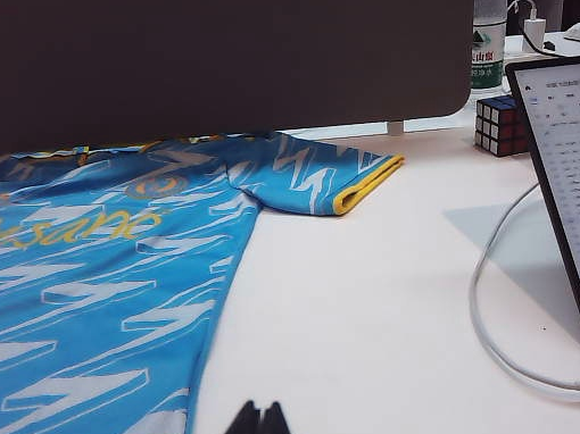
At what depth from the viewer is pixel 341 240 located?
48.3 cm

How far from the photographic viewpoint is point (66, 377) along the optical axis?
1.165 ft

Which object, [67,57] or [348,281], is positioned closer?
[348,281]

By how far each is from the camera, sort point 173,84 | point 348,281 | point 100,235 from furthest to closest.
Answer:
point 173,84 → point 100,235 → point 348,281

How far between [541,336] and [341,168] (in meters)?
0.35

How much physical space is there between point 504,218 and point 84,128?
0.57 meters

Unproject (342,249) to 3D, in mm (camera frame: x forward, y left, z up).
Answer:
(468, -48, -30)

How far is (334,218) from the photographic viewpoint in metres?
0.52

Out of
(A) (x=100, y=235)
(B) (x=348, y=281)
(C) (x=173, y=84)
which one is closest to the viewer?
(B) (x=348, y=281)

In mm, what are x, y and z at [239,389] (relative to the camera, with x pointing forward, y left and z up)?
(326, 32, -108)

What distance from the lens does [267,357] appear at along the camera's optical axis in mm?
350

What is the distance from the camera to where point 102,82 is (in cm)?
71.4

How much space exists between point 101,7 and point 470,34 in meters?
0.47

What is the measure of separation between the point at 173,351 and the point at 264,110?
434mm

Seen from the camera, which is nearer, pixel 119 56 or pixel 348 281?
pixel 348 281

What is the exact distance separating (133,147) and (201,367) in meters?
0.50

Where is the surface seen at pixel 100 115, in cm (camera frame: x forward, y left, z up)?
(73.9, 26.3, 14.2)

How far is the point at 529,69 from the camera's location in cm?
39.3

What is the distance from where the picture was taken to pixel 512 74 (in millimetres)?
394

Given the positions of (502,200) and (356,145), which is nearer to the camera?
(502,200)

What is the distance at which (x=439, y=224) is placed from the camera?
489mm

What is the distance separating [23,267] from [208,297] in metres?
0.20

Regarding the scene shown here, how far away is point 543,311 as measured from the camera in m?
0.36
